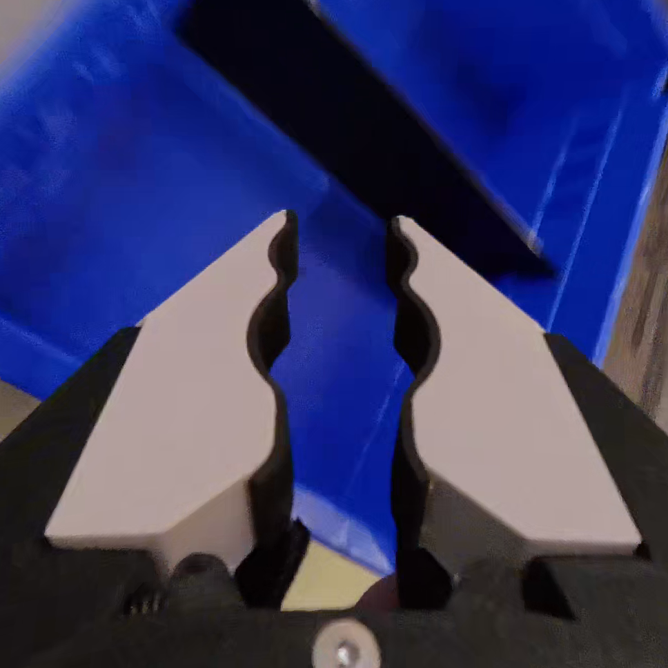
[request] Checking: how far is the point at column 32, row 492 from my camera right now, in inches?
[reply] 2.8 inches.
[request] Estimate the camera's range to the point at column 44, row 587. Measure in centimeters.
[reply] Maybe 6.2 centimeters.
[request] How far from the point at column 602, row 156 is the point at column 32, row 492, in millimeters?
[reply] It comes to 292 millimeters.
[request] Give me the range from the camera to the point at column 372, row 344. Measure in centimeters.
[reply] 29.1 centimeters, roughly.
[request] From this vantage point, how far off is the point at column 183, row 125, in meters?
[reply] Somewhere near 0.233 meters.
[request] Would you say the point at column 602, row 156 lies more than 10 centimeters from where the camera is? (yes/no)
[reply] Yes
